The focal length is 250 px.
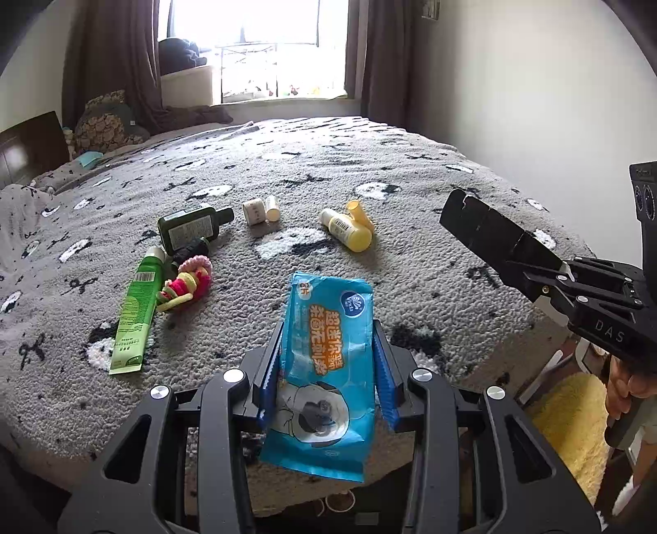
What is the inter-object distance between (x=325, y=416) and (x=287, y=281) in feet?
0.592

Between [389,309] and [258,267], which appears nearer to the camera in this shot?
[389,309]

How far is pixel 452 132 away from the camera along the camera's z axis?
1430 millimetres

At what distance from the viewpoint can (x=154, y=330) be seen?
19.2 cm

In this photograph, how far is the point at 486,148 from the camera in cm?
121.6

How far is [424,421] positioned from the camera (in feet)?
0.190

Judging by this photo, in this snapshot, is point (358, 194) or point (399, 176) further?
point (399, 176)

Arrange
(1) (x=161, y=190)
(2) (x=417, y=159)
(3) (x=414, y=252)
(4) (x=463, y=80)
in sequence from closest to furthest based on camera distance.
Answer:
(3) (x=414, y=252) < (1) (x=161, y=190) < (2) (x=417, y=159) < (4) (x=463, y=80)

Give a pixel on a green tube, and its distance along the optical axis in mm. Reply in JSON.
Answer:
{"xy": [136, 312], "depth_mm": 196}

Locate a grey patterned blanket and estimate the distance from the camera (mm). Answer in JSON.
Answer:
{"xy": [411, 173], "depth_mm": 523}

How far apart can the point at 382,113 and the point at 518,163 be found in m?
0.994

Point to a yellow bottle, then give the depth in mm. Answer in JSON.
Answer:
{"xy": [349, 228], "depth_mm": 292}

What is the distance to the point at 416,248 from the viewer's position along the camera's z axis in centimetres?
30.2

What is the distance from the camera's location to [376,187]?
44.9cm

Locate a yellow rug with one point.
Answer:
[567, 419]

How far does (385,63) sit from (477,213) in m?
1.804

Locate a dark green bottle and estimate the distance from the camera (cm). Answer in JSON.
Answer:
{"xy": [189, 228], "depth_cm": 28.2}

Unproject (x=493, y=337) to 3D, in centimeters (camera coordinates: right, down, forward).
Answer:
(16.1, 7.2, 20.4)

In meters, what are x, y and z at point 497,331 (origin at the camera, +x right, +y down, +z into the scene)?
(0.170, 0.067, 0.208)

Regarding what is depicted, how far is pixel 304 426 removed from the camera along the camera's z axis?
0.080 m

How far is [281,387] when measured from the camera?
8.9cm

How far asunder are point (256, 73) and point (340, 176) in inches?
66.25
